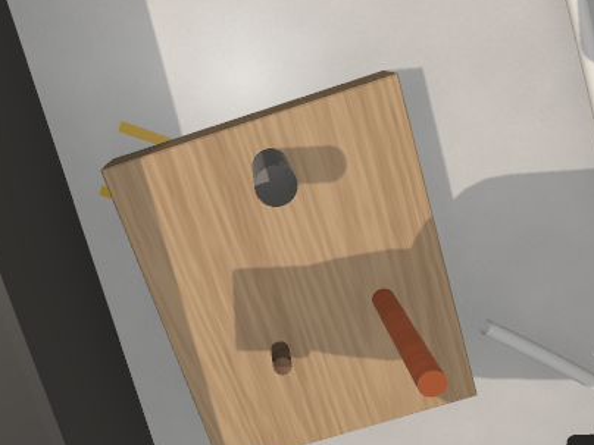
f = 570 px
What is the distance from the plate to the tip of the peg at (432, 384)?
4.1 cm
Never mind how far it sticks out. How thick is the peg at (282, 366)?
0.5 cm
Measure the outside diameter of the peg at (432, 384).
0.6 cm
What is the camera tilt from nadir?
19°
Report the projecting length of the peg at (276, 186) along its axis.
2.1 cm
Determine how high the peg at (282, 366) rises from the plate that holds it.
0.9 cm
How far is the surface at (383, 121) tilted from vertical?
90°
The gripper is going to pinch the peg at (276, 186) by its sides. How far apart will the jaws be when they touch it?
1.0 cm
